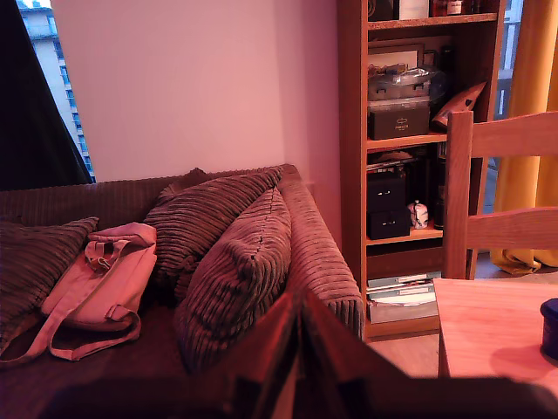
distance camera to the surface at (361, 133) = 117 cm.
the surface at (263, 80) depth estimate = 125 cm.
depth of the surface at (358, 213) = 129 cm.
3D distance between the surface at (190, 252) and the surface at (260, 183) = 28 cm.
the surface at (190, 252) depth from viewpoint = 87 cm.
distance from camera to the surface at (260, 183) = 104 cm.
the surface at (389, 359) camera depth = 134 cm.
